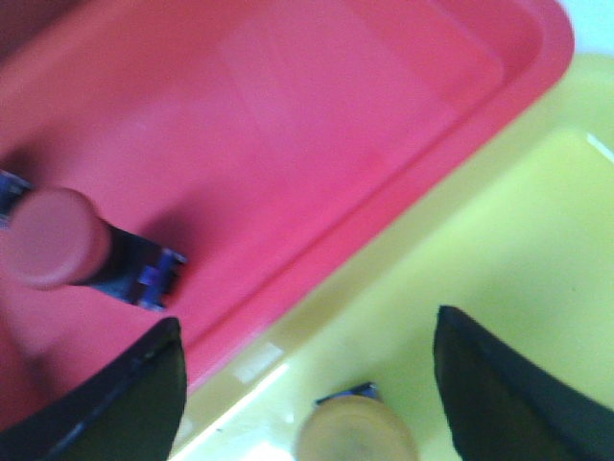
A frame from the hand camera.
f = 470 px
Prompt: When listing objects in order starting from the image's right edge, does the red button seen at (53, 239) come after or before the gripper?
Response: after

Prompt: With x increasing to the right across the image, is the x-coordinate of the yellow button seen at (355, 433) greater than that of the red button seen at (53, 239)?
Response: yes

